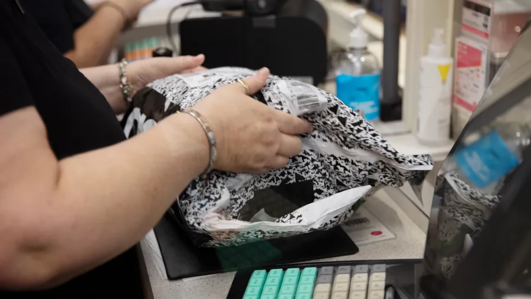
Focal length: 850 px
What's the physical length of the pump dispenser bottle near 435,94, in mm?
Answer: About 170 mm.
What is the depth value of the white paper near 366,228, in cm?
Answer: About 116.5 cm.
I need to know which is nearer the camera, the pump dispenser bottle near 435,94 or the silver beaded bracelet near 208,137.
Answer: The silver beaded bracelet.
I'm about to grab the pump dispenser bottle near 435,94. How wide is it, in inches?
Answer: About 1.8 in.
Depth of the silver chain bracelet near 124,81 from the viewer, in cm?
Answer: About 134.7 cm.
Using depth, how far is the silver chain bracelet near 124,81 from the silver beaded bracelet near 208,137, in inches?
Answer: About 15.7 in.
